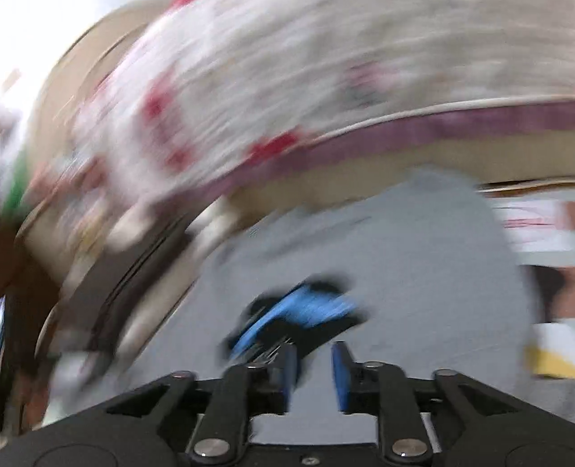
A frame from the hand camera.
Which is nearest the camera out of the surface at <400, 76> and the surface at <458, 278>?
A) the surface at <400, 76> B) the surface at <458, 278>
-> B) the surface at <458, 278>
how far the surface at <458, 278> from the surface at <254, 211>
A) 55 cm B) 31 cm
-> A) 55 cm
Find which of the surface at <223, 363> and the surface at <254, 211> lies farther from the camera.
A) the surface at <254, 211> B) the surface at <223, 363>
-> A) the surface at <254, 211>
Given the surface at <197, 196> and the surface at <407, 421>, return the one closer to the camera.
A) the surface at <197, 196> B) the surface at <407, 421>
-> B) the surface at <407, 421>
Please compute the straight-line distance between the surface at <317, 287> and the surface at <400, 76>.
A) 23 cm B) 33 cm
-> B) 33 cm
